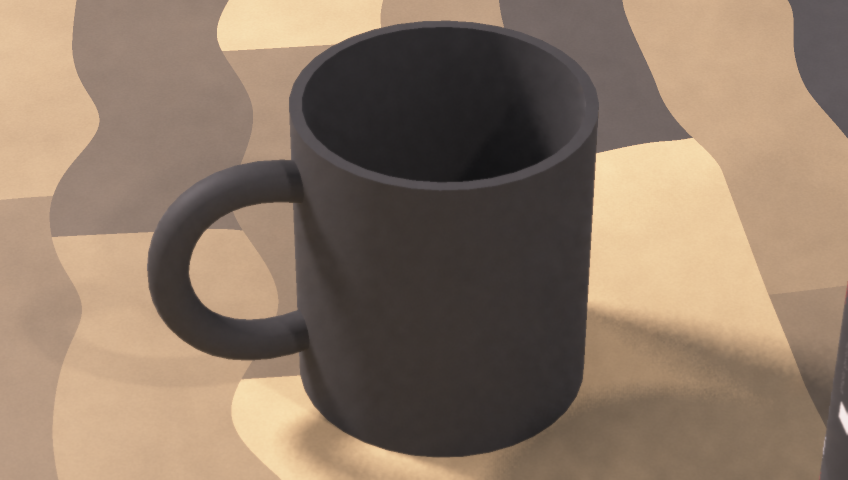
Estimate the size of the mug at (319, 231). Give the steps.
Actual span ≈ 10.2 cm
Endpoints: (159, 222), (590, 247)
Span in pixels = √((590 - 159)² + (247 - 222)²) = 432 px
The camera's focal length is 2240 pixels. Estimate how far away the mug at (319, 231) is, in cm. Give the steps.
Depth = focal length · actual span / span in pixels = 2240 · 10.2 / 432 = 52.9 cm
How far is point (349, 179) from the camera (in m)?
0.499
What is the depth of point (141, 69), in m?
0.679
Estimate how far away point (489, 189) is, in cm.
49.4
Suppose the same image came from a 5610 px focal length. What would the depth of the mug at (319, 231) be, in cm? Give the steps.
Depth = focal length · actual span / span in pixels = 5610 · 10.2 / 432 = 132.5 cm
